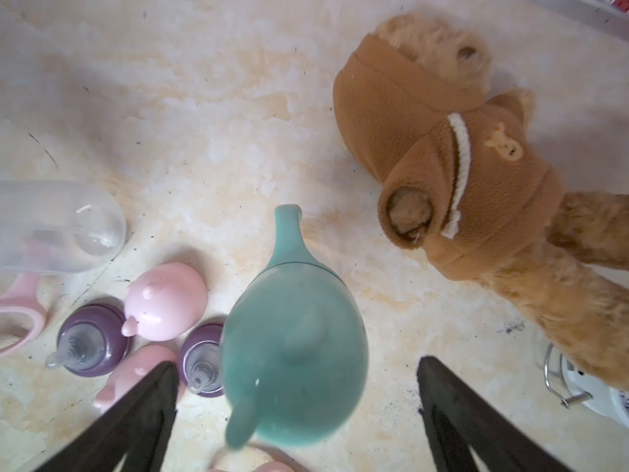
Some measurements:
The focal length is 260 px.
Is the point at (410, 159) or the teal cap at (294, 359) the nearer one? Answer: The teal cap at (294, 359).
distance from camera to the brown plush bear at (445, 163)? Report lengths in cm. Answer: 18.6 centimeters.
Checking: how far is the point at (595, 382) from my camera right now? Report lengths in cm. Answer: 26.7 centimeters.
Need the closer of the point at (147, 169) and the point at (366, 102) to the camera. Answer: The point at (366, 102).
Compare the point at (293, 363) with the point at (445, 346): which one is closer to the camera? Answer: The point at (293, 363).
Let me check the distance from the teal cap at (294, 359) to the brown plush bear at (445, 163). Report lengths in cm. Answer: 15.8 centimeters.
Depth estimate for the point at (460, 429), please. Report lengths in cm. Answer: 7.6 centimeters.
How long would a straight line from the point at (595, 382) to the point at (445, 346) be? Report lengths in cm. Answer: 12.7 centimeters.
